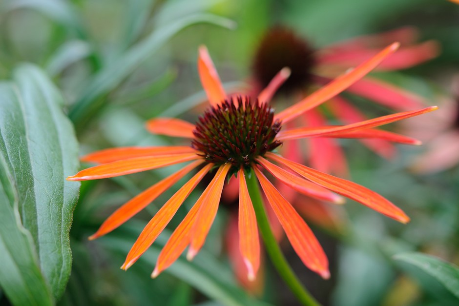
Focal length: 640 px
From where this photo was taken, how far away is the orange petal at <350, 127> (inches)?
about 6.0 inches
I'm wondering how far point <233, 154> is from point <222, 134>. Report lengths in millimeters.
about 10 millimeters
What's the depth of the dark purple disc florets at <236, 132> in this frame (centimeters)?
about 16.9 centimeters
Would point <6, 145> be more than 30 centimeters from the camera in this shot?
no
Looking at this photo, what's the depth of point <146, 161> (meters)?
about 0.162 meters
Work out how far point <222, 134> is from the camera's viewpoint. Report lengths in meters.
about 0.171 meters
